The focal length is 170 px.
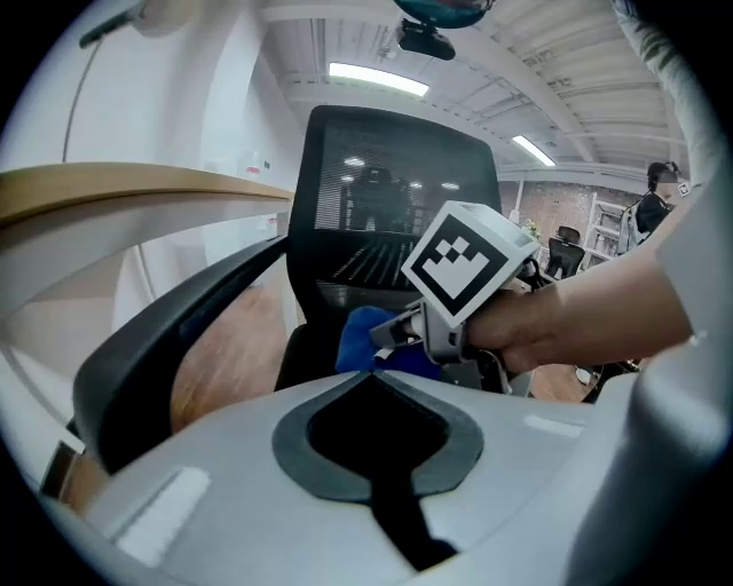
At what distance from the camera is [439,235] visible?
0.11 m

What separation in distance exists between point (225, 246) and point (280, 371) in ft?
4.74

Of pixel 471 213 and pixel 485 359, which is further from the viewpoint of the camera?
pixel 485 359

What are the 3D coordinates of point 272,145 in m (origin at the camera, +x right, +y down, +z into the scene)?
(-1.502, -2.262, 2.026)

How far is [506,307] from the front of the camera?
0.323ft

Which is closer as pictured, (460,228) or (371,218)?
(460,228)

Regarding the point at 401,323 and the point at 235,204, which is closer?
the point at 401,323

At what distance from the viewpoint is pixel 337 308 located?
38.6cm

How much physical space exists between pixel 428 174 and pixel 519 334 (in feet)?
1.24

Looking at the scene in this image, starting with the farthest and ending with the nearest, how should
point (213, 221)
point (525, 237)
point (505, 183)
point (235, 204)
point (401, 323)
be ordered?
point (505, 183)
point (235, 204)
point (213, 221)
point (401, 323)
point (525, 237)

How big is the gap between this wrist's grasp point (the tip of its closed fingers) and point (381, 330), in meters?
0.08

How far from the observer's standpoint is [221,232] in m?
1.10

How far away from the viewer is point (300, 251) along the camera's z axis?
293 millimetres

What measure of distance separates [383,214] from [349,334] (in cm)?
23.9

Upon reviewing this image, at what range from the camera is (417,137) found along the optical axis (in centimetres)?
32.5

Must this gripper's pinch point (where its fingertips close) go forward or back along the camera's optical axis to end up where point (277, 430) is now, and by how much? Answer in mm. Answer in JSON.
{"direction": "back", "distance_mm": 61}

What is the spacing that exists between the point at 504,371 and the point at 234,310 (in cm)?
146.1

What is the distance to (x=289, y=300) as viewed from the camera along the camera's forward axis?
79.1 cm

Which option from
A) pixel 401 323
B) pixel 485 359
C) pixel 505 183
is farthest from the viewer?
pixel 505 183

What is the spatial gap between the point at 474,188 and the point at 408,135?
204 millimetres

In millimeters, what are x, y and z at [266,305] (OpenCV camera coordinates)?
(-780, 117, 1212)

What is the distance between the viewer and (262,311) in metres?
1.12

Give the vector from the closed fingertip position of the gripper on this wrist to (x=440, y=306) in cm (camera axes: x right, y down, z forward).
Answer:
(4.2, -4.2, 0.3)

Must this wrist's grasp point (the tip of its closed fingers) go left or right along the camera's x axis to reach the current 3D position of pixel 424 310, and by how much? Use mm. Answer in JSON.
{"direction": "right", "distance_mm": 35}

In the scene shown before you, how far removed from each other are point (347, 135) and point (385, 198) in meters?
0.17

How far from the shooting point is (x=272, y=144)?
2024 mm

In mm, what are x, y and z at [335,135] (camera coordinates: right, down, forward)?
(-71, -333, 295)
